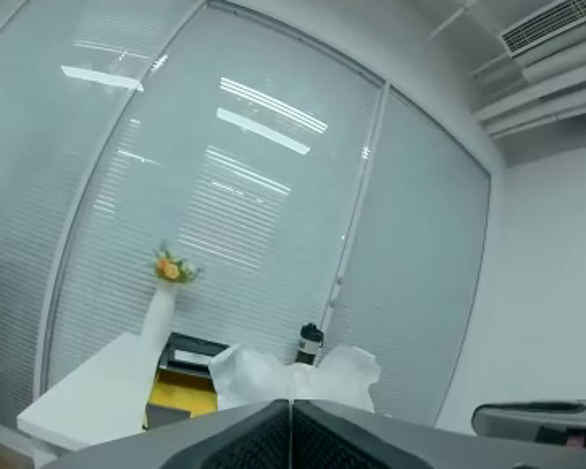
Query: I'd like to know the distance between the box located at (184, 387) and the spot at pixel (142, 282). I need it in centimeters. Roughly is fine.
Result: 48
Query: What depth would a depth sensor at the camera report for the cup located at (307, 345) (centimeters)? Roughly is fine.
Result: 87
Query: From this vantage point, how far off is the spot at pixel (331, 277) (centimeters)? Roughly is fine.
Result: 106
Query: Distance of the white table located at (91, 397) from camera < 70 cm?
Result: Yes.
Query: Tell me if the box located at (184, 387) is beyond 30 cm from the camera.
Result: Yes.
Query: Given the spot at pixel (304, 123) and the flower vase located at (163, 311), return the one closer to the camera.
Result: flower vase located at (163, 311)
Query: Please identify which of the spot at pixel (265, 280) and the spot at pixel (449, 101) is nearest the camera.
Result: spot at pixel (265, 280)
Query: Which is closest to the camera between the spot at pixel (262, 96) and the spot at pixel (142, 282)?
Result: spot at pixel (142, 282)
